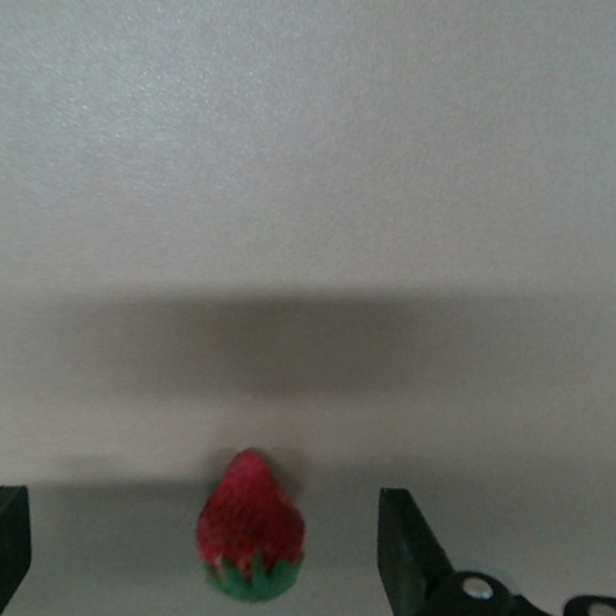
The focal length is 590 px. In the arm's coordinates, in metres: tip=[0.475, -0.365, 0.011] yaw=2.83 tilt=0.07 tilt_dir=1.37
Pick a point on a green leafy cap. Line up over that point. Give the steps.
Green leafy cap: at (256, 581)
Spot straight below the gripper: (206, 492)
Error right in the image ≈ 0.014 m
Error up in the image ≈ -0.018 m
Image right, in the arm's axes = (cos(yaw), sin(yaw)) = (cos(2.83), sin(2.83)) = (-0.952, 0.307)
Image up, in the arm's axes = (-sin(yaw), cos(yaw)) = (-0.307, -0.952)
Move = error right * image right + error up * image up = 0.014 * (-0.952, 0.307) + (-0.018) * (-0.307, -0.952) = (-0.008, 0.021) m
New position = tip + move = (0.475, -0.365) + (-0.008, 0.021) = (0.467, -0.344) m
Distance to move = sqrt((-0.008)^2 + 0.021^2) = 0.022 m
Lined up to begin with (within 0.02 m)? 0.022 >= 0.02, so no
